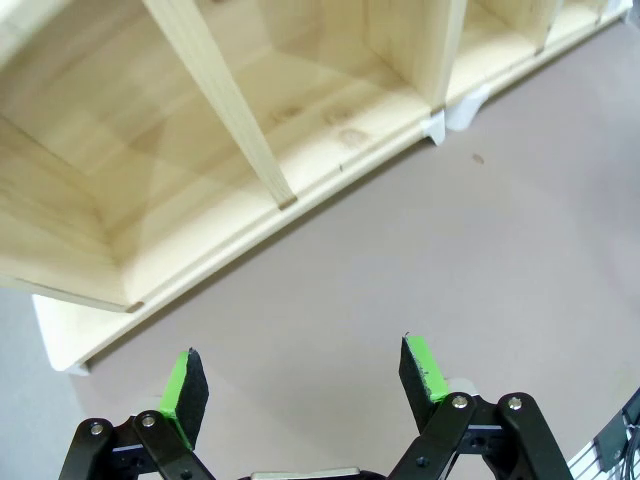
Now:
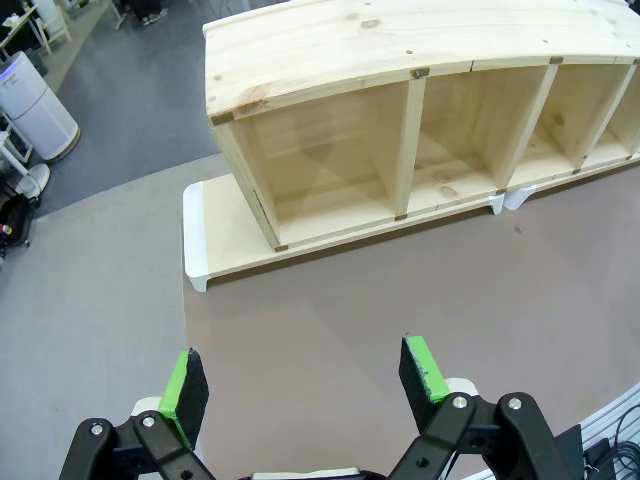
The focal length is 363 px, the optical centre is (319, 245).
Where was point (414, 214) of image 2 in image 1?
[308, 191]
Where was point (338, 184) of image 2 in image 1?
[183, 180]
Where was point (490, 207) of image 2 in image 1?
[427, 139]
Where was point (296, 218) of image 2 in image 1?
[139, 255]
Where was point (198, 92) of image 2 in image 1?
hidden
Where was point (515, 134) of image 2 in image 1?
[437, 13]
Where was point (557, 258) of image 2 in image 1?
[544, 185]
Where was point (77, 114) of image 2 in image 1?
out of view
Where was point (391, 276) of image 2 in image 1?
[304, 289]
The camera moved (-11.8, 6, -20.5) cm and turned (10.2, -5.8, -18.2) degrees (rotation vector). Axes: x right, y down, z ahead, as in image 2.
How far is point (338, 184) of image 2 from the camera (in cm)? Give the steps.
In image 1: (183, 180)
Lens distortion: too large to triangulate
Depth ≈ 58.2 cm
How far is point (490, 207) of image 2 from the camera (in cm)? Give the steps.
In image 1: (427, 139)
Lens distortion: too large to triangulate
Depth ≈ 60.6 cm
